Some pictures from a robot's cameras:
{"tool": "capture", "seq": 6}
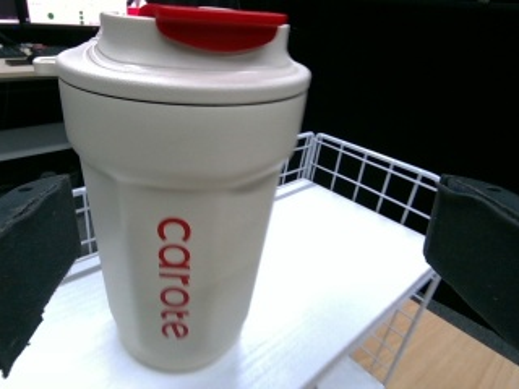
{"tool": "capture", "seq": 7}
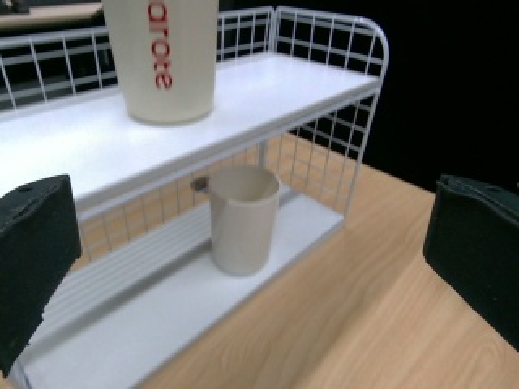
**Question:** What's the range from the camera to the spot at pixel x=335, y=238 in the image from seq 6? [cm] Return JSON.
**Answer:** {"result_cm": 28.6}

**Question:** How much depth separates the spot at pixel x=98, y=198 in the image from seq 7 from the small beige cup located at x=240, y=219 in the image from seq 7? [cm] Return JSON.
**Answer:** {"result_cm": 14.7}

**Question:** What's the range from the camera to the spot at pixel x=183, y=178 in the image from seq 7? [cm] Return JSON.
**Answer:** {"result_cm": 55.9}

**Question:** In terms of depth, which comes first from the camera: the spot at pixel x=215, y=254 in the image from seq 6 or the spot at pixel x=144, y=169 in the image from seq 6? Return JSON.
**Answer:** {"result": "spot at pixel x=144, y=169 in the image from seq 6"}

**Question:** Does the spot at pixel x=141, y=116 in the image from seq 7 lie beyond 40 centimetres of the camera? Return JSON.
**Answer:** {"result": false}

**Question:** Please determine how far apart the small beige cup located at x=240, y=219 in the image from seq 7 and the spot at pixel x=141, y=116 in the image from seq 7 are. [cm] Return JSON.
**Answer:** {"result_cm": 13.5}

